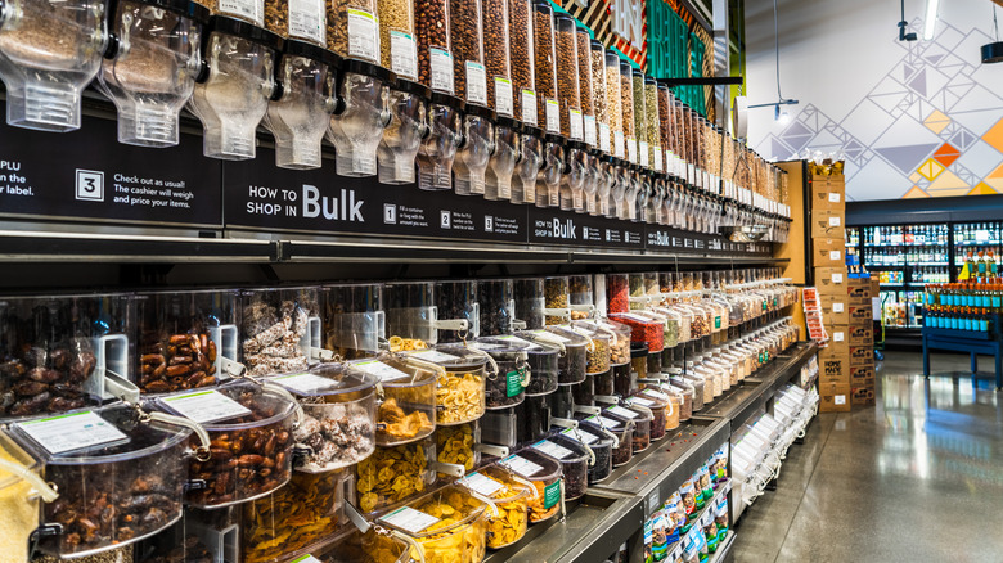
Prompt: Camera-wise, the bulk food bin @ <109, 476> or the clear plastic dispenser @ <234, 86>, which is closer?
Response: bulk food bin

Prompt: nearer the camera? the white price tag @ <72, 432> or the surface at <347, 127>
Response: white price tag @ <72, 432>

Prompt: From where this photo was taken, how far away is the surface at <340, 312> (centimeters)? Just the number.
Response: 178

Prompt: What's the camera depth reading for the surface at <135, 98> (centimeters)? Just the number.
Response: 126

Prompt: Can you measure the surface at <347, 127> to the clear plastic dispenser @ <234, 86> (centimeters)? Just the number.
Response: 27

